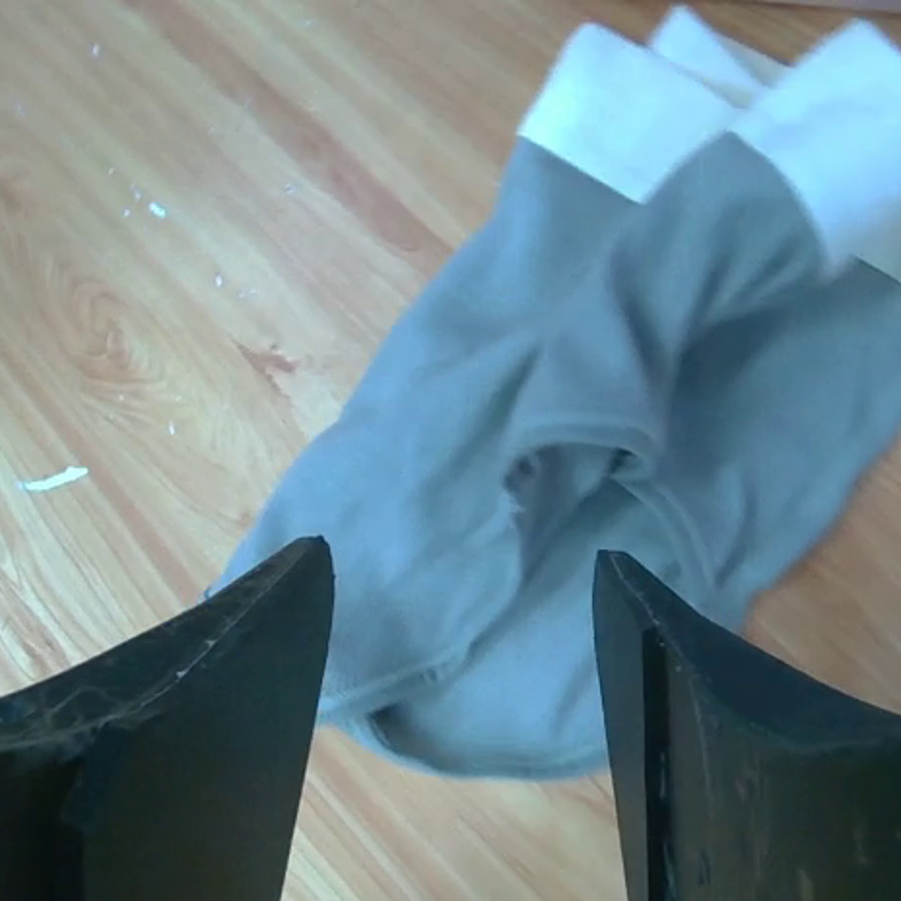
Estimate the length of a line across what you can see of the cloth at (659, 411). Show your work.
True size ~ 12.7 cm
Endpoints: (453, 278), (830, 523)
Size in the image = sqrt((830 - 453)**2 + (523 - 278)**2) = 450 px
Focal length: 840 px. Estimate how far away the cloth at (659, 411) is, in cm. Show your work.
Distance from the camera = focal length * true size / size in the image = 840 * 12.7 / 450 = 23.7 cm
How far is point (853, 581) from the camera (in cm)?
22.6
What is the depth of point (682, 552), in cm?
22.3
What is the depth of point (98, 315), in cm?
30.5
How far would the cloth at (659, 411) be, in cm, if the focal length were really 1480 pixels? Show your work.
Distance from the camera = focal length * true size / size in the image = 1480 * 12.7 / 450 = 41.8 cm
